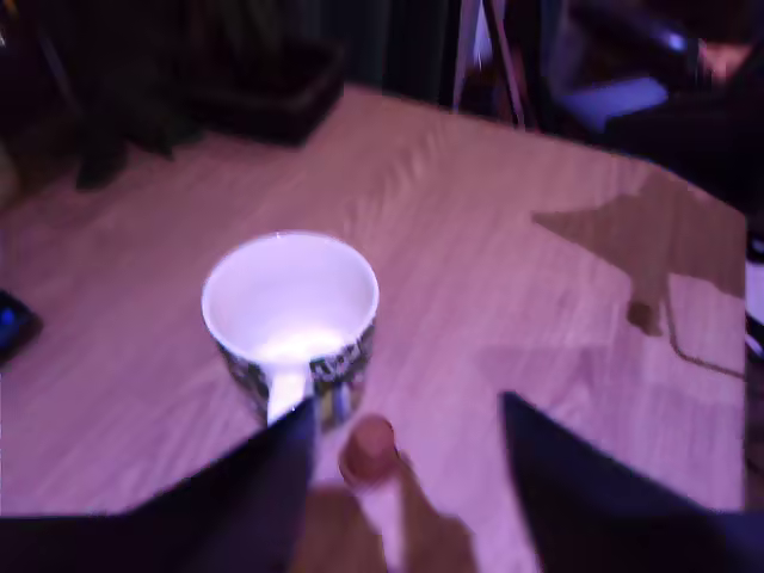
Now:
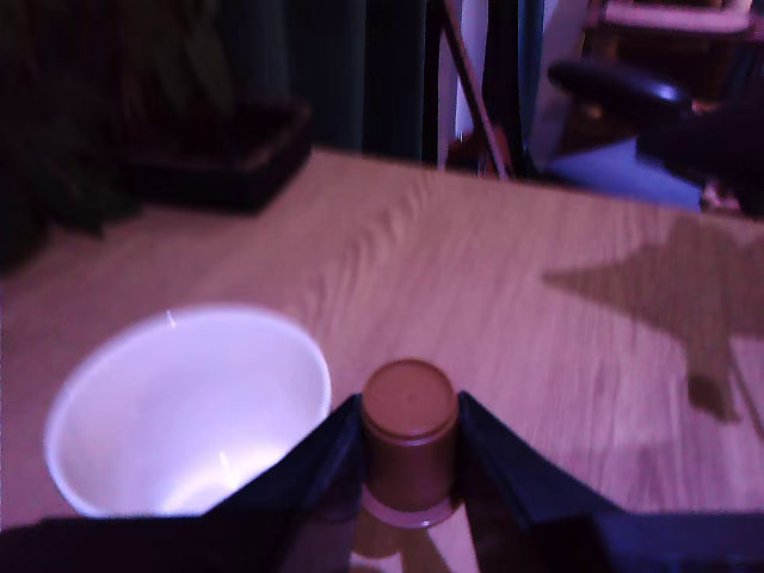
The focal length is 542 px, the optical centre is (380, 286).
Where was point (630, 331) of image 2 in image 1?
[593, 265]
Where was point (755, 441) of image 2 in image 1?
[667, 349]
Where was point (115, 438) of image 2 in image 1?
[231, 313]
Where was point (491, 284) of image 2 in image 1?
[490, 221]
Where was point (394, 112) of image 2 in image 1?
[416, 41]
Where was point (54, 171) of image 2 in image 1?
[135, 101]
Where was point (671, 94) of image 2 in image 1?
[680, 44]
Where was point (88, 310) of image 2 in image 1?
[171, 221]
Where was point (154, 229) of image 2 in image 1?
[213, 155]
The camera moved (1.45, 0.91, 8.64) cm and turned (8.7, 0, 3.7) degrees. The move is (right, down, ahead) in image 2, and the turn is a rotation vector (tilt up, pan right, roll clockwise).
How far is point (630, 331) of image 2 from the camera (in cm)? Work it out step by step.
Match in image 1: (593, 265)
Lens distortion: small
Without the rotation = (593, 265) rotated by (-8.7, 0, -3.7) degrees = (595, 334)
Parallax in x = 595 − 630 = -35 px
Pixels from centre = 595 − 380 = 215 px
Depth = (focal length × move right − pixels from centre × move ahead) / parallax = (542 × 1.45 − 215 × 8.64) / (-35) = (785.9 − 1857.6) / (-35) = -1071.7 / (-35) = 30.6 cm
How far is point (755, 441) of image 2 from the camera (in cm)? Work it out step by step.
Match in image 1: (667, 349)
Lens distortion: small
Without the rotation = (667, 349) rotated by (-8.7, 0, -3.7) degrees = (681, 415)
Parallax in x = 681 − 755 = -74 px
Pixels from centre = 681 − 380 = 301 px
Depth = (focal length × move right − pixels from centre × move ahead) / parallax = (542 × 1.45 − 301 × 8.64) / (-74) = (785.9 − 2600.64) / (-74) = -1814.74 / (-74) = 24.5 cm
